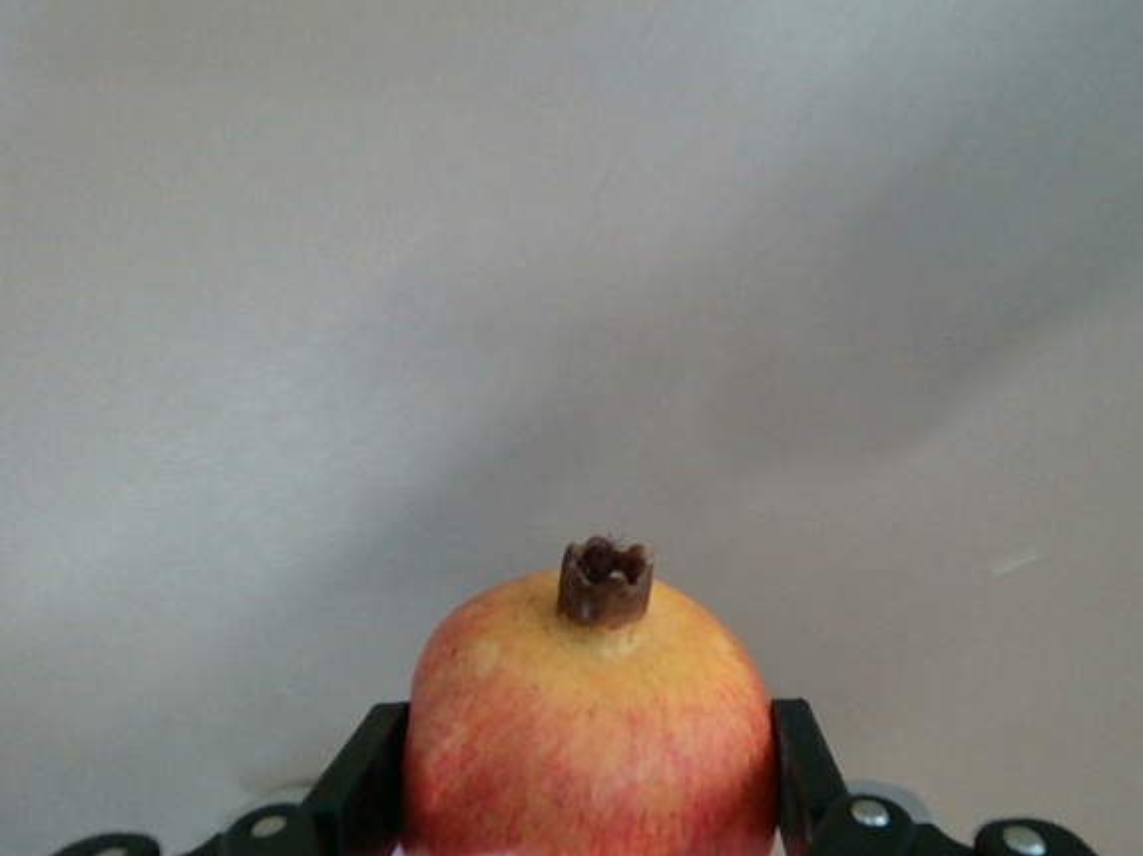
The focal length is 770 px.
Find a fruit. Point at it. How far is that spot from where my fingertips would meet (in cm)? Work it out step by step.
Where the fingertips would meet: at (591, 725), depth ≈ 16.4 cm
Fruit: at (590, 779), depth ≈ 12.1 cm
Ahead = object depth - fingertip depth = 12.1 - 16.4 = -4.3 cm
Right of the fingertips ≈ 0.3 cm
Down from the fingertips ≈ -0.7 cm
Straight-line distance = sqrt(ahead^2 + right^2 + down^2) = sqrt((-4.3)^2 + 0.3^2 + (-0.7)^2) = 4.4 cm
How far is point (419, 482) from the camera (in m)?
0.310
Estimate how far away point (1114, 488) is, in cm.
29.8
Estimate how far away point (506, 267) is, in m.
0.280
